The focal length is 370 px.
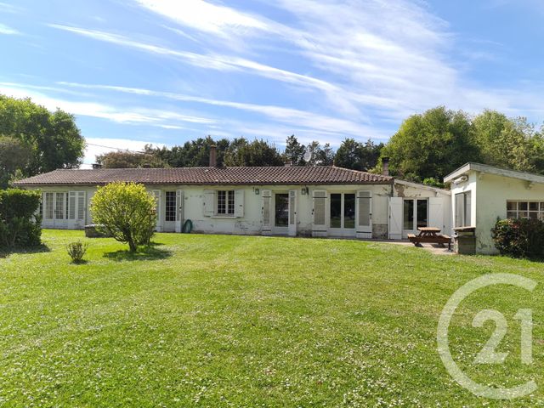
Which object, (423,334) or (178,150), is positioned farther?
(178,150)

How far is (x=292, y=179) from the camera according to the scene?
1897 cm

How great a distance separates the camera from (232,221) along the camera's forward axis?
19469mm

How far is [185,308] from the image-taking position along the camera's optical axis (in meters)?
5.66

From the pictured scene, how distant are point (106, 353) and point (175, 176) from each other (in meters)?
18.5

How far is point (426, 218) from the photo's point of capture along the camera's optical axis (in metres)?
17.5

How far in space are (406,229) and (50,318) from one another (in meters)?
15.9

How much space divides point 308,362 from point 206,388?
44.0 inches

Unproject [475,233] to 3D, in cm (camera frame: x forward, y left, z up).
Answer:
(1217, -674, -97)

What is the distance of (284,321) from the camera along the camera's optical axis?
5105mm

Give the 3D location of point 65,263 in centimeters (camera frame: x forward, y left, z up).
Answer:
(934, 524, -152)

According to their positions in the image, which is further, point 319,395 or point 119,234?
point 119,234

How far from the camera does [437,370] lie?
147 inches

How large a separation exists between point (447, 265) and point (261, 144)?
29.4 m

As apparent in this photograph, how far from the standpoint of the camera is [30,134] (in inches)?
1483

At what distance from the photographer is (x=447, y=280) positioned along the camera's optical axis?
799 centimetres

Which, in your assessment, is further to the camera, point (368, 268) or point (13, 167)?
point (13, 167)

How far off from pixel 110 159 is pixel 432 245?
38.4 m

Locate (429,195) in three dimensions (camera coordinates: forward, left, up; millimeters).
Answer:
(17453, -7485, 383)

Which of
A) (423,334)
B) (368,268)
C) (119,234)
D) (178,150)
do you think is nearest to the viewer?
(423,334)

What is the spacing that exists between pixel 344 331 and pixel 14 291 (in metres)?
5.89

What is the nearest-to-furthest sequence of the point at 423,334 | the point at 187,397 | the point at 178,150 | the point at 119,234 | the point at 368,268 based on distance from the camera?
the point at 187,397 → the point at 423,334 → the point at 368,268 → the point at 119,234 → the point at 178,150

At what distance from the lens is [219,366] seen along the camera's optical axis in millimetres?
3785
